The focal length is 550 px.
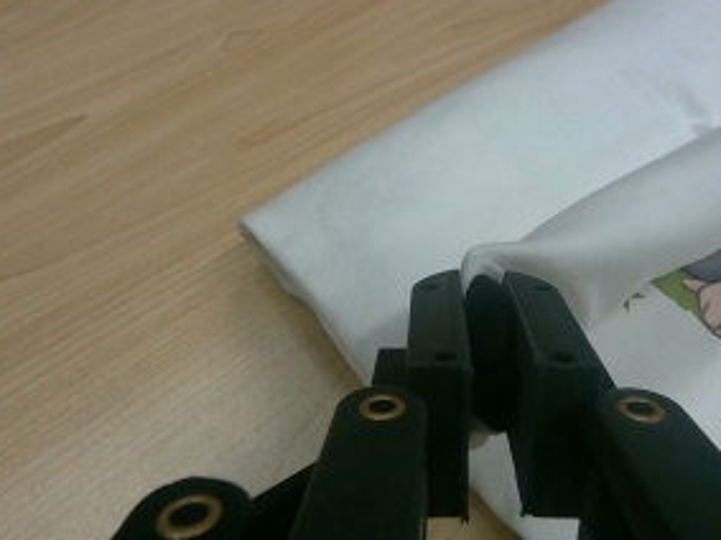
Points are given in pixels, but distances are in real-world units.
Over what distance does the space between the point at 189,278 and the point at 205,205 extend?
3.0 centimetres

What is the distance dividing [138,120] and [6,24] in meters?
0.095

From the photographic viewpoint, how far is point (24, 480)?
0.148 m

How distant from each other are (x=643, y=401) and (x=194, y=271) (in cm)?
14.5

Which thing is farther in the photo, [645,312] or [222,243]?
[222,243]

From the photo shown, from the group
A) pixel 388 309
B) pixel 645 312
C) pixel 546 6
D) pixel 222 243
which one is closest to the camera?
pixel 388 309

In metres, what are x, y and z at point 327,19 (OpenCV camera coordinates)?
(-0.015, -0.116, 0.259)

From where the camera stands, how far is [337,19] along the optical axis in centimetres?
25.9

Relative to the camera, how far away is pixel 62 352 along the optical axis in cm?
16.7

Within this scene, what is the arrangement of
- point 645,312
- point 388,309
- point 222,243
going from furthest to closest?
point 222,243
point 645,312
point 388,309

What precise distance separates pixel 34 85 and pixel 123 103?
0.127ft

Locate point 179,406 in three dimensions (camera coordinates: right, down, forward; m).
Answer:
(-0.048, 0.037, 0.156)

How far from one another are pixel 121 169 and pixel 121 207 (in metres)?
0.018

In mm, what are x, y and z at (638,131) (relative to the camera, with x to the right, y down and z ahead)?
(96, -48, 182)

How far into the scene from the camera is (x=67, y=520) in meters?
0.141

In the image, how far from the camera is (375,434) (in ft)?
0.213

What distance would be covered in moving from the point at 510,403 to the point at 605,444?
0.024 m

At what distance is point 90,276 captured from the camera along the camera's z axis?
18.2 centimetres

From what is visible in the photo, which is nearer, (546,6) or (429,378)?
(429,378)

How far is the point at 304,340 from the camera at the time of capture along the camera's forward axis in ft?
0.542

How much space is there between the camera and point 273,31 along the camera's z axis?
0.836ft

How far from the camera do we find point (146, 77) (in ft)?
0.781

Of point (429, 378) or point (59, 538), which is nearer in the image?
point (429, 378)
